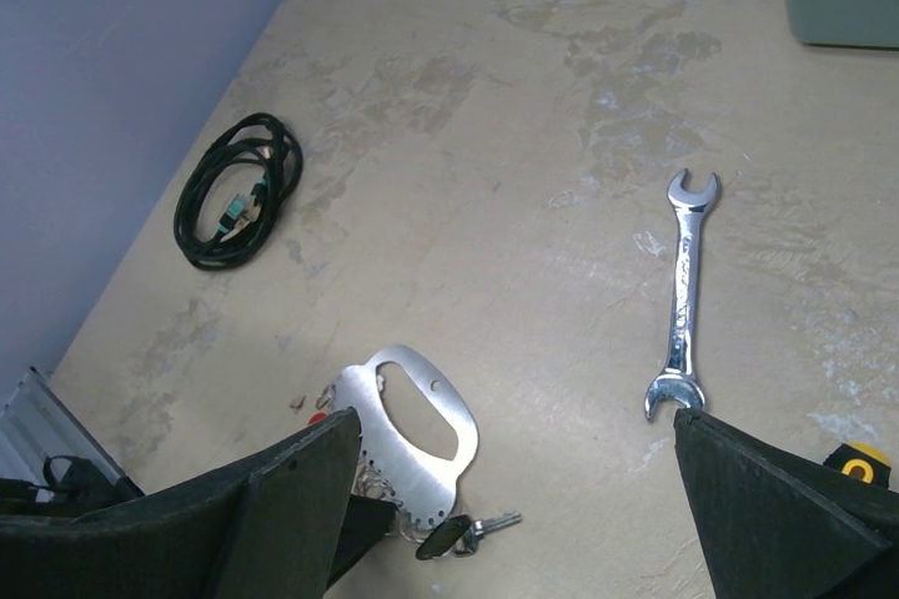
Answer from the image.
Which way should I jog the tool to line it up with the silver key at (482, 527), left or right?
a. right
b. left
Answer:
b
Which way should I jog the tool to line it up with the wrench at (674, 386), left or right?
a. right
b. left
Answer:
a
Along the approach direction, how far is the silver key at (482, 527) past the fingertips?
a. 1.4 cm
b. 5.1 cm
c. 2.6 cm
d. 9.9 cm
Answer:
b
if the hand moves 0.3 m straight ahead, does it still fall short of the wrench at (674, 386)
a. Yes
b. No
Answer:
b
